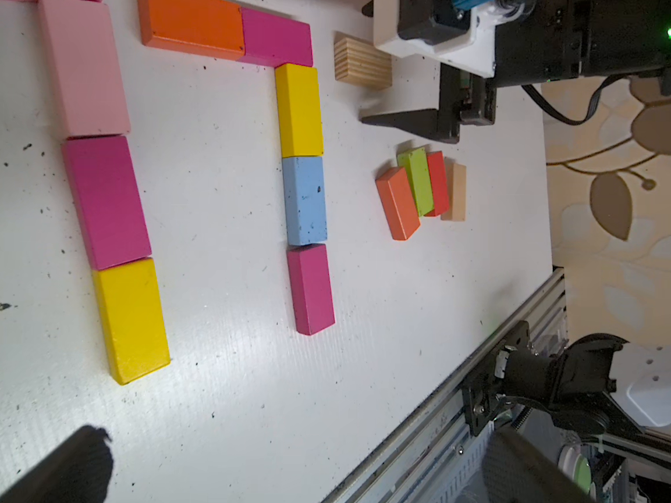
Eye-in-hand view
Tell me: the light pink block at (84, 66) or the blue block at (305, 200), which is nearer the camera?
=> the light pink block
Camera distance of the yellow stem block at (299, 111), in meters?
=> 0.272 meters
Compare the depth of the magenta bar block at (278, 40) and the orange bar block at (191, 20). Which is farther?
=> the magenta bar block
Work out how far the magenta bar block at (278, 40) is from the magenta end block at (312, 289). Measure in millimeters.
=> 167 millimeters
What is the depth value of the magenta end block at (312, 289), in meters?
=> 0.291 meters
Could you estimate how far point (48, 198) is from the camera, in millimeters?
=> 177 millimeters
